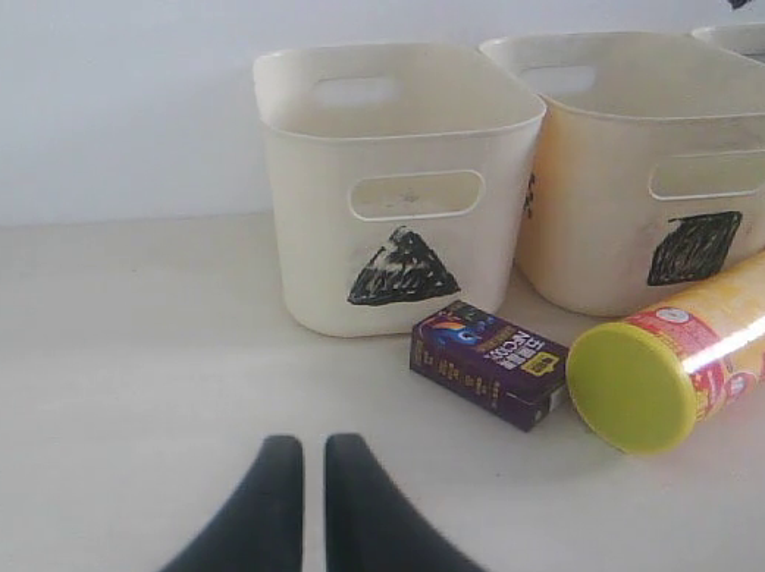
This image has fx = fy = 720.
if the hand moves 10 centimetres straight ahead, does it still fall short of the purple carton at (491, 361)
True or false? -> True.
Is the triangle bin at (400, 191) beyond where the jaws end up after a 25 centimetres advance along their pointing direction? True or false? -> True.
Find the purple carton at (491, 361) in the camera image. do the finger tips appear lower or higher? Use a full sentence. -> The finger tips are lower in the camera image.
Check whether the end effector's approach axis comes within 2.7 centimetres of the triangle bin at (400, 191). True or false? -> False.
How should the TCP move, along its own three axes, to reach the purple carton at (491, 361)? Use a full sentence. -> Shift 9.6 centimetres to the right, 9.1 centimetres down and 26.7 centimetres forward.
